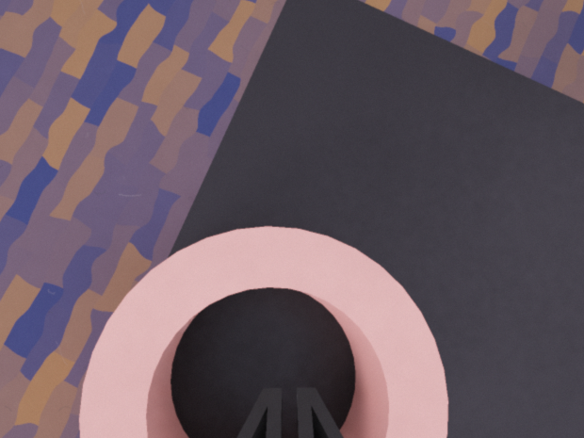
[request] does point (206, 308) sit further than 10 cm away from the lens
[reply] yes
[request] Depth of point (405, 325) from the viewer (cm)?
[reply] 15.8 cm
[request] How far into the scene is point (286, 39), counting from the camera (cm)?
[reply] 21.6 cm
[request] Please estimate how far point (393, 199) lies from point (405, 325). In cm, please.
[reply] 7.0 cm
